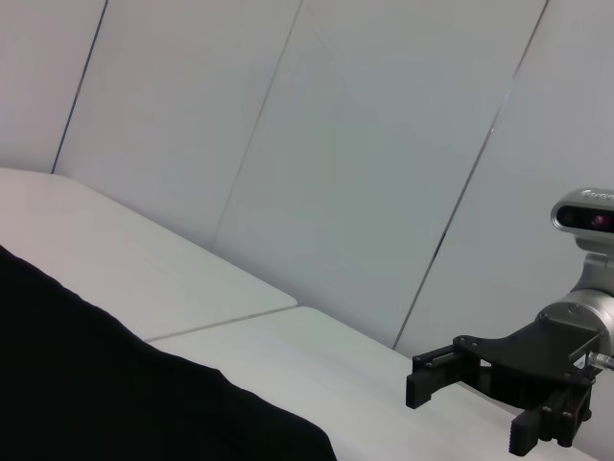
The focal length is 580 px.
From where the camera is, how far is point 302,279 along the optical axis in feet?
3.369

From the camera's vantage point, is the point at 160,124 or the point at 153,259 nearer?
the point at 153,259

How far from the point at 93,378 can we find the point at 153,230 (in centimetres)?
57.5

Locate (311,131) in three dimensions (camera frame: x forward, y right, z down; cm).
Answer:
(101.5, 1.9, -17.9)

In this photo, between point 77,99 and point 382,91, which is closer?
point 382,91

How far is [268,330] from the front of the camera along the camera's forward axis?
0.798 meters

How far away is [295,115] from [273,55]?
116 mm

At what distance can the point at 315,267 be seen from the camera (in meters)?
1.017

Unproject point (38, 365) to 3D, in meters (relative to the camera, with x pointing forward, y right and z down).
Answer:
(0.497, -0.220, 0.111)

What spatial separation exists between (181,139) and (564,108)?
0.663 meters

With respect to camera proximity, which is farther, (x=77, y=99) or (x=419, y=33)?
(x=77, y=99)

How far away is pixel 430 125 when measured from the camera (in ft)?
3.061

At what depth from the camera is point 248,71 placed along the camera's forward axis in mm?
1060

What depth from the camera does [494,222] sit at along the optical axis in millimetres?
897

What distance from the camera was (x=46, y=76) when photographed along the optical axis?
1109mm

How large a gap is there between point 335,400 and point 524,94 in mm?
537

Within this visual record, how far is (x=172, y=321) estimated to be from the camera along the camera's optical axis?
2.304 ft
